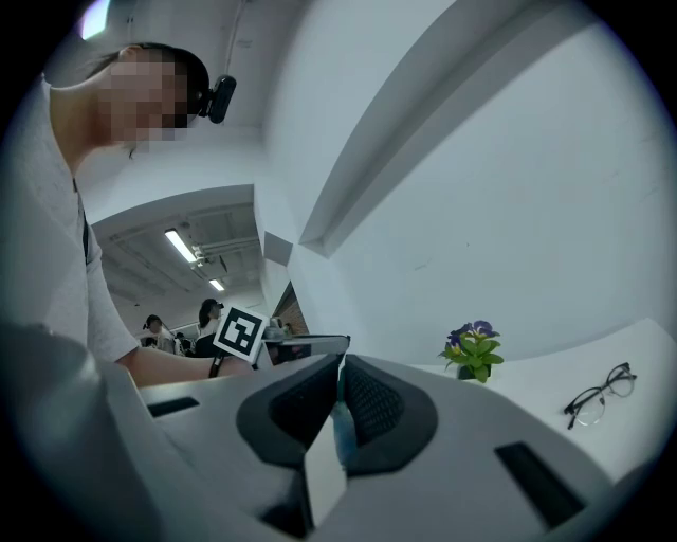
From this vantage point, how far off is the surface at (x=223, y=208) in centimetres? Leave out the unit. 220
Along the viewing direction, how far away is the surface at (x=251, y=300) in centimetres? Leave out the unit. 574
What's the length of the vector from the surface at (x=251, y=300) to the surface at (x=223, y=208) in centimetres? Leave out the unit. 440
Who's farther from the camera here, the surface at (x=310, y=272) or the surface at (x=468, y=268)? surface at (x=310, y=272)
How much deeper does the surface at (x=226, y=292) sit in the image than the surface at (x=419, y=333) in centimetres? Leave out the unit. 484
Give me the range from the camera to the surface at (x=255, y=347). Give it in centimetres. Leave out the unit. 18
